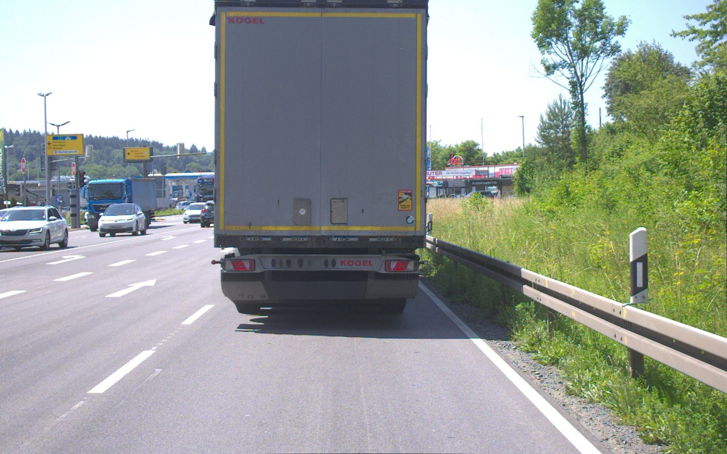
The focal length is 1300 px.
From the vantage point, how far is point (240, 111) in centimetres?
1512

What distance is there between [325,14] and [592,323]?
5.63 metres

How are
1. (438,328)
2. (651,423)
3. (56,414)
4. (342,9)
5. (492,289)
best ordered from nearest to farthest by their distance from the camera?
(651,423) → (56,414) → (342,9) → (438,328) → (492,289)

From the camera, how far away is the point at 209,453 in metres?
8.09

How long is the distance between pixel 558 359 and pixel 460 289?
9.44 meters

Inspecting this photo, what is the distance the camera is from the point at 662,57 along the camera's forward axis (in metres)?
56.4

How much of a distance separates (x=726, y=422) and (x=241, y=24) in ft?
29.5

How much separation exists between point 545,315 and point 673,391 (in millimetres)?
5158

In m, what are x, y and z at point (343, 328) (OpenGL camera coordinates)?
(-0.22, -1.31, -16.12)

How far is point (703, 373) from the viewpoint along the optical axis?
7.62 meters

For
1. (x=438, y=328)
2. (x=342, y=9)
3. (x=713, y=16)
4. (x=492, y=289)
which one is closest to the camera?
(x=342, y=9)

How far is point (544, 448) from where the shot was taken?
829 cm

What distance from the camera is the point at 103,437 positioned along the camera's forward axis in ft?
27.7

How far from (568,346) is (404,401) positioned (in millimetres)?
3053

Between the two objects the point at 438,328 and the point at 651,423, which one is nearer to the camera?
the point at 651,423

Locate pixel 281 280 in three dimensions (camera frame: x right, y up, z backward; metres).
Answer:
(-0.96, -0.70, -15.71)

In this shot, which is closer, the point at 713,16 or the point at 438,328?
the point at 438,328

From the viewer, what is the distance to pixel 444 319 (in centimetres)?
1742

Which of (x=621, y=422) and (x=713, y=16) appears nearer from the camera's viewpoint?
(x=621, y=422)

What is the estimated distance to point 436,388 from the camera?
1089 centimetres

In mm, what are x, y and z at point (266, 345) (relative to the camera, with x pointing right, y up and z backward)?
(-1034, -1345, -14227)

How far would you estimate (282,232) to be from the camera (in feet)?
49.7

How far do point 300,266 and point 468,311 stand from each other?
4.32m
